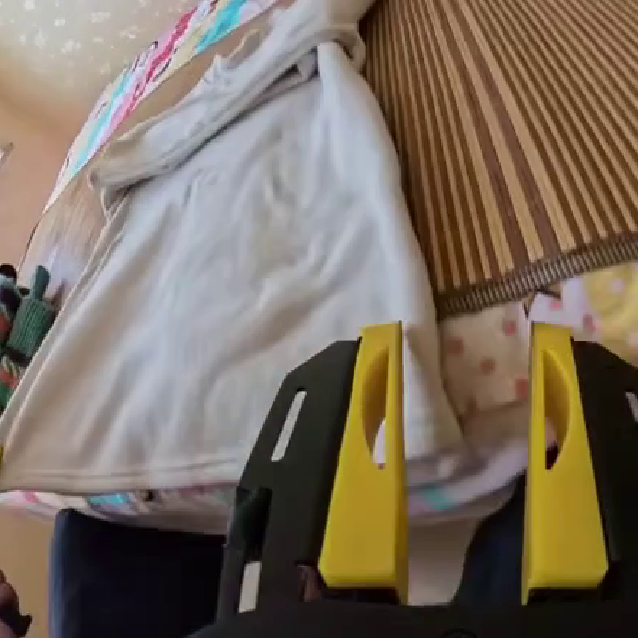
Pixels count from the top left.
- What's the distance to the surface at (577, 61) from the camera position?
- roughly 24.4 cm
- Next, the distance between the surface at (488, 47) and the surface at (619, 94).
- roughly 15.1 cm
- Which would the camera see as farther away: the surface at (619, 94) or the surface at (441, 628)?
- the surface at (619, 94)
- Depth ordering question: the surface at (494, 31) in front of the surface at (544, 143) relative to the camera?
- no
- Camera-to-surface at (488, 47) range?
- roughly 31.0 cm
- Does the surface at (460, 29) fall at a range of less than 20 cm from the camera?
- no
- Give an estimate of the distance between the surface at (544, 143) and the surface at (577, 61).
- roughly 10.7 cm
